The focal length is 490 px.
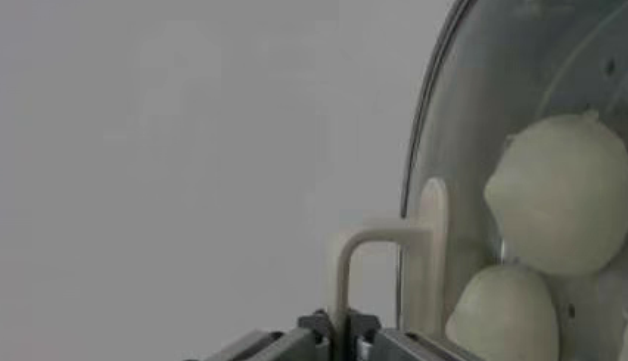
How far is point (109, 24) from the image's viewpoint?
49.5 cm

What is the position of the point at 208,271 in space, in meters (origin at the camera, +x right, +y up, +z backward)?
(-0.114, -0.099, -0.522)

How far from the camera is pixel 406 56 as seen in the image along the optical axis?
514 millimetres

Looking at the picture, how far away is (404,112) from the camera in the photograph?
51.4 cm

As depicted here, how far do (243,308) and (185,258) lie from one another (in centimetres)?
8.4

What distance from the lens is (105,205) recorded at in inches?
19.56

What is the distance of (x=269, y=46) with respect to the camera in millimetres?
504

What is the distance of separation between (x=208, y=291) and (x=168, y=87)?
0.715 ft

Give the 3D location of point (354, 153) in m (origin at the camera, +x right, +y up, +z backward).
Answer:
(0.043, 0.028, -0.522)

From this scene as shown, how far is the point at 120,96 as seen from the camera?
1.623ft

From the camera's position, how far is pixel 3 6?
0.489 metres

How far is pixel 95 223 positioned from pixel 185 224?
90 millimetres

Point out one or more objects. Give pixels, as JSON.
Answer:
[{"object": "cover", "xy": [463, 133]}, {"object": "steamed baozi", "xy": [560, 190]}]

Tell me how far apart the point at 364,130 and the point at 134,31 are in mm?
255

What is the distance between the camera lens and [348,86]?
1.679ft
